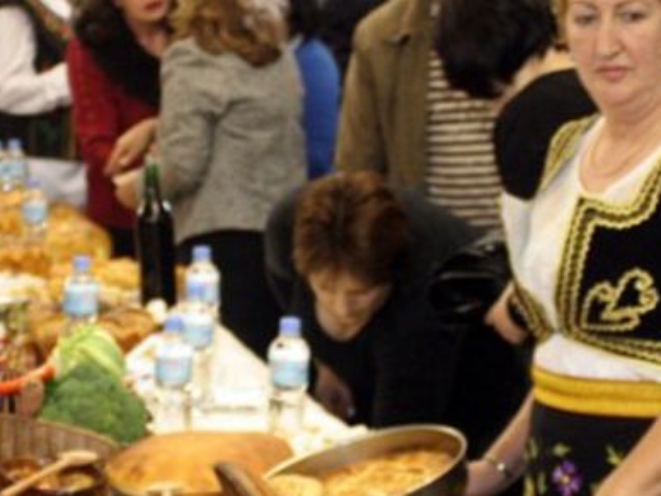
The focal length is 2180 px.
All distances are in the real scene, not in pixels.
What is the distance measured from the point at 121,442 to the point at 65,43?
3962 millimetres

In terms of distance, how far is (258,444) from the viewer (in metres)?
3.14

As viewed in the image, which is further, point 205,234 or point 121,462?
point 205,234

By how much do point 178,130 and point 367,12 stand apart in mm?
2337

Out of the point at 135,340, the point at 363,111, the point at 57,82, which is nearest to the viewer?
the point at 135,340

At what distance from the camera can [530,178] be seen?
349cm

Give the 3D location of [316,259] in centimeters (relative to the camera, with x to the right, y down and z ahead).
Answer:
(-3, 2, 397)

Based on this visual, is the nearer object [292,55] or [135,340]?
[135,340]

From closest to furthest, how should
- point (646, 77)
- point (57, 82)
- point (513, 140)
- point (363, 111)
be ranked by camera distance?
point (646, 77), point (513, 140), point (363, 111), point (57, 82)

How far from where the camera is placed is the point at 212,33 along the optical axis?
5.36 meters

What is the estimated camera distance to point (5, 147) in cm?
725

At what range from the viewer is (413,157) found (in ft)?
17.0

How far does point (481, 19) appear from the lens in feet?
14.2

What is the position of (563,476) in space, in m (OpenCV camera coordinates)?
(0.31, 0.31, 2.97)

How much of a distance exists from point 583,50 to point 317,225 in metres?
1.21

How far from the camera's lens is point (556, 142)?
301 centimetres

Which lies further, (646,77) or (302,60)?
(302,60)

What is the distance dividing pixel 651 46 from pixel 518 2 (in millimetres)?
1541

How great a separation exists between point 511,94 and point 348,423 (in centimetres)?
72

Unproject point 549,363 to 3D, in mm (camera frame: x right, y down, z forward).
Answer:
(292, 156, 2955)

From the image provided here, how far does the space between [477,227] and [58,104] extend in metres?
2.41

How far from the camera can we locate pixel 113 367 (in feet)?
11.7

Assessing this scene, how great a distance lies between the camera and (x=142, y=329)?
14.4ft
